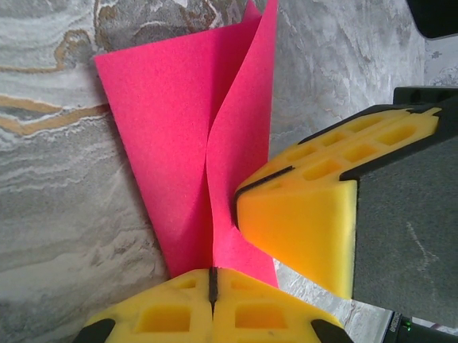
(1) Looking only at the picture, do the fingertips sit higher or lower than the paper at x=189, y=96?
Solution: The fingertips are lower in the picture.
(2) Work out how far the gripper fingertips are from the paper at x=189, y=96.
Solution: 5.6 cm away.
